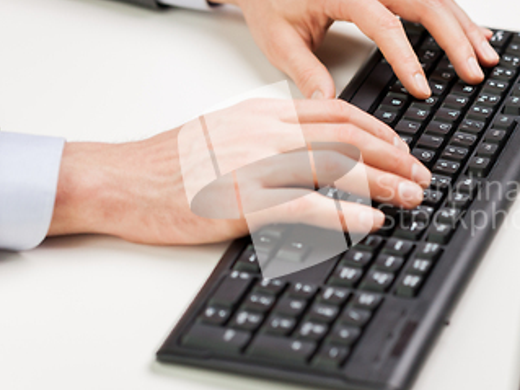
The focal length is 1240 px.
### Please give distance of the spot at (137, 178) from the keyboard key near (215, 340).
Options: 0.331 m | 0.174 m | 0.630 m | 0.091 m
0.174 m

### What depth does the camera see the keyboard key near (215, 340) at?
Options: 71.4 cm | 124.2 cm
71.4 cm

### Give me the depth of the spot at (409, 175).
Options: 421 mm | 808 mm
808 mm

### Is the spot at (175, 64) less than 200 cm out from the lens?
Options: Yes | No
Yes

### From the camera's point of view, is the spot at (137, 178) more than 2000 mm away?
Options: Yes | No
No

